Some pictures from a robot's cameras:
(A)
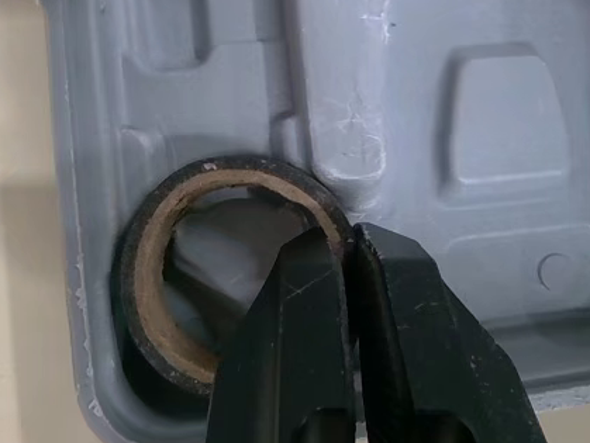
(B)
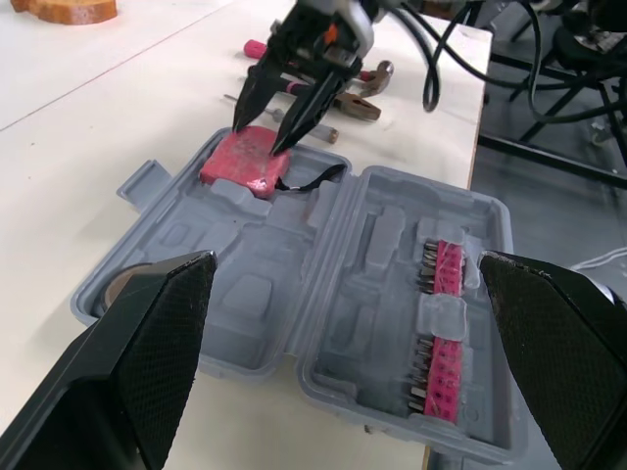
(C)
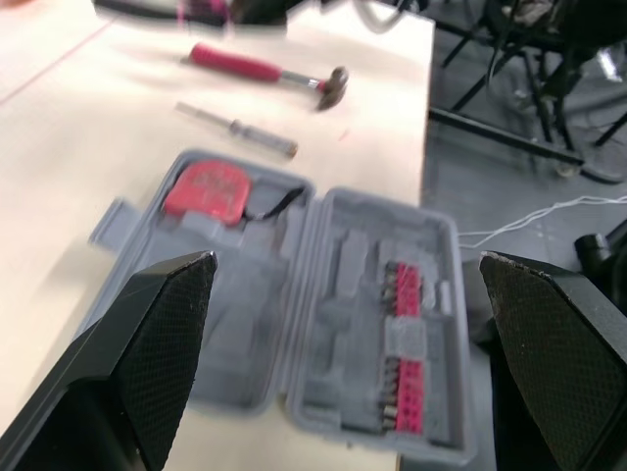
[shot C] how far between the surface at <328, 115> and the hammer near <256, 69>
9.7 centimetres
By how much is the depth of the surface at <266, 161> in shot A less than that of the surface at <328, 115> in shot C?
32.8 centimetres
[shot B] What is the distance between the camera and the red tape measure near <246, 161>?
30.4 centimetres
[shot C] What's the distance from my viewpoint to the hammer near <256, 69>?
42.9 centimetres
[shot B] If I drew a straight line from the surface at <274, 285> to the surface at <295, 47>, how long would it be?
17.4 centimetres
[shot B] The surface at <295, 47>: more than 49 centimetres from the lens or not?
no
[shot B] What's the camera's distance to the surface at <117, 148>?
33.0 centimetres
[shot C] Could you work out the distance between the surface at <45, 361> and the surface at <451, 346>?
26.2 centimetres
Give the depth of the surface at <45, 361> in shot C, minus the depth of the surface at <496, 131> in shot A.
11.4 centimetres
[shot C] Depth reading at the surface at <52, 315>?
24.1 centimetres
